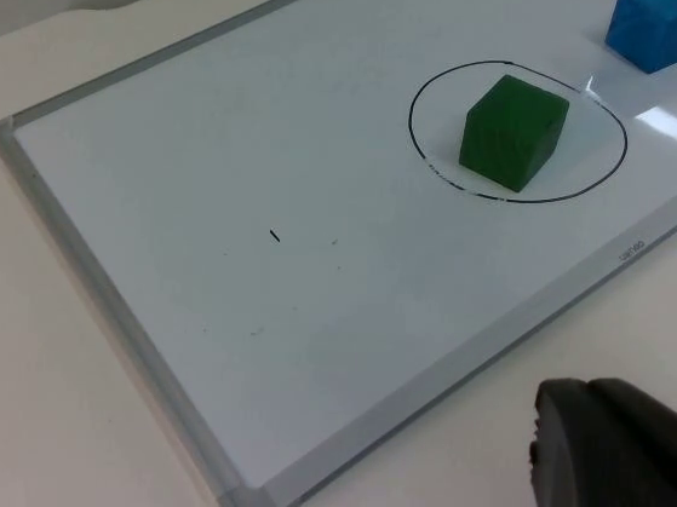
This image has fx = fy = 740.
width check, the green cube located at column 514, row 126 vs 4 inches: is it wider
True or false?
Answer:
false
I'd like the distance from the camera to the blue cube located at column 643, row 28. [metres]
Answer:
Its depth is about 0.568 metres.
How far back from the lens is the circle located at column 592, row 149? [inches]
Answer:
I'd estimate 21.1 inches.
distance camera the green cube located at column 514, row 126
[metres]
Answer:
The green cube located at column 514, row 126 sits about 0.484 metres away.
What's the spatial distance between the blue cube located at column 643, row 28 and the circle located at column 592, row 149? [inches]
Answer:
Just about 4.4 inches.
